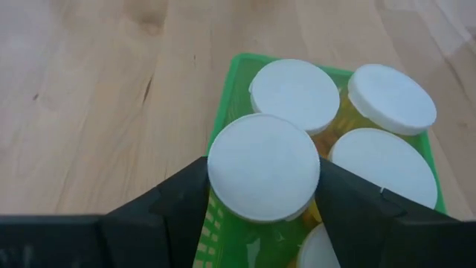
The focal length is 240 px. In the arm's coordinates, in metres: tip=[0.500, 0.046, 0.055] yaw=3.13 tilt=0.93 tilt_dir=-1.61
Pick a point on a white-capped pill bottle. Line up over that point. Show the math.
White-capped pill bottle: at (263, 167)
Going straight down, the gripper lands at: (260, 174)
Error right in the image ≈ -0.001 m
Error up in the image ≈ -0.003 m
Image right, in the arm's axes = (cos(yaw), sin(yaw)) = (cos(3.13), sin(3.13)) = (-1.000, 0.012)
Image up, in the arm's axes = (-sin(yaw), cos(yaw)) = (-0.012, -1.000)
Move = error right × image right + error up × image up = -0.001 × (-1.000, 0.012) + (-0.003) × (-0.012, -1.000) = (0.001, 0.003) m
New position = tip + move = (0.500, 0.046) + (0.001, 0.003) = (0.501, 0.049) m
Distance to move = √(0.001² + 0.003²) = 0.003 m
Lined up before the move (within 0.02 m)? 0.003 < 0.02, so yes
